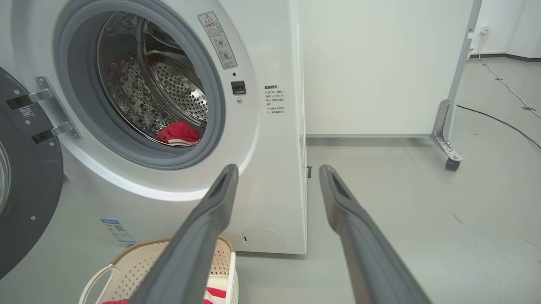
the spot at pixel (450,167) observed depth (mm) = 753
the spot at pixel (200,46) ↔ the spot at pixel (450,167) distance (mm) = 915
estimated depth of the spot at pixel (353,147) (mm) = 978
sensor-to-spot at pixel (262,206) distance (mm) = 447
